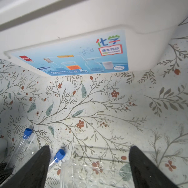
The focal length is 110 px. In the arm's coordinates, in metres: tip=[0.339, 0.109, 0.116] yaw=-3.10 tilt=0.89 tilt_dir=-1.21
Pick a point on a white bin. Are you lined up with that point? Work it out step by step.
White bin: pixel (91, 24)
Where the gripper would land, going straight down: (110, 143)
Gap right in the picture ≈ 0.015 m, after correcting for the viewing angle (in raw pixels, the point is left of the landing spot)
Gap up in the picture ≈ 0.103 m
Picture right, in the arm's axes = (cos(yaw), sin(yaw)) = (cos(-3.10), sin(-3.10)) = (-0.999, -0.042)
Picture up, in the arm's axes = (-sin(yaw), cos(yaw)) = (0.042, -0.999)
Move = gap right × picture right + gap up × picture up = 0.015 × (-0.999, -0.042) + 0.103 × (0.042, -0.999) = (-0.011, -0.104) m
Target = tip + move = (0.339, 0.109) + (-0.011, -0.104) = (0.328, 0.005) m
Length of the move = √((-0.011)² + (-0.104)²) = 0.105 m
Lined up (within 0.02 m)? 0.105 ≥ 0.02, so no
